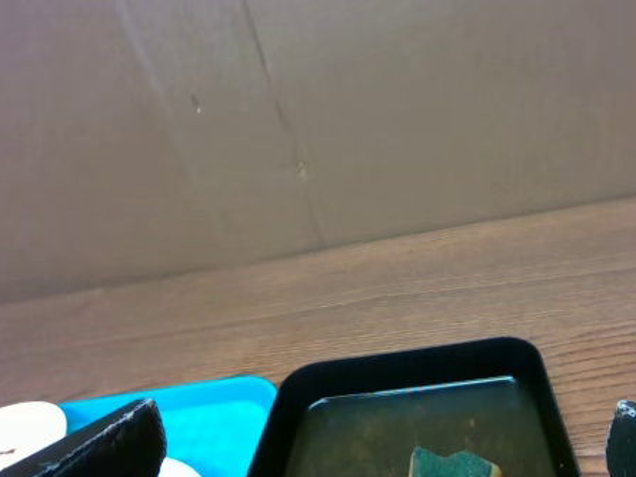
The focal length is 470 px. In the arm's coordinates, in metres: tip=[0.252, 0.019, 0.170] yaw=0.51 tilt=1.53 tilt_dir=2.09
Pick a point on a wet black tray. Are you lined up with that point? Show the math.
Wet black tray: pixel (449, 399)
Where the gripper would land if it went straight down: below the image
Gap right in the image ≈ 0.007 m
Gap up in the image ≈ 0.189 m
Image right, in the arm's axes = (cos(yaw), sin(yaw)) = (cos(0.51), sin(0.51)) = (0.873, 0.488)
Image up, in the arm's axes = (-sin(yaw), cos(yaw)) = (-0.488, 0.873)
Move = gap right * image right + gap up * image up = 0.007 * (0.873, 0.488) + 0.189 * (-0.488, 0.873) = (-0.086, 0.168) m
Goal = tip + move = (0.252, 0.019) + (-0.086, 0.168) = (0.166, 0.187) m
Distance to move = sqrt((-0.086)^2 + 0.168^2) = 0.189 m
Lined up (within 0.02 m)? 0.189 >= 0.02, so no
